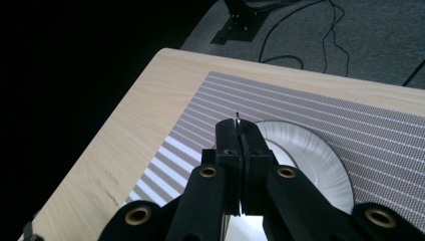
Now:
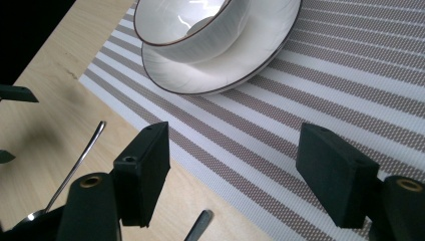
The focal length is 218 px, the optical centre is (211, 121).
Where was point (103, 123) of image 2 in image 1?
out of view
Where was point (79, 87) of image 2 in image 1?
hidden
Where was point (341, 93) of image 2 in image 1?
out of view
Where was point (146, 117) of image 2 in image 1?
out of view
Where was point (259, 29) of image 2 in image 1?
hidden
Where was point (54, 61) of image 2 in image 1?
[94, 178]
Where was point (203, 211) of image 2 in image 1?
out of view
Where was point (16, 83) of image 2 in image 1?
[55, 194]
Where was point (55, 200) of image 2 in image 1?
out of view
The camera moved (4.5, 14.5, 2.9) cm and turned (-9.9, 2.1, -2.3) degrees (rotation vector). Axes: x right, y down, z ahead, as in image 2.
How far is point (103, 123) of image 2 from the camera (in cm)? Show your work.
Same point in image 1: out of view, so can't triangulate
Depth by eye ~ 28.7 cm
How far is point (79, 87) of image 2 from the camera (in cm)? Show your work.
Same point in image 1: hidden, so can't triangulate
Depth by eye ~ 34.7 cm
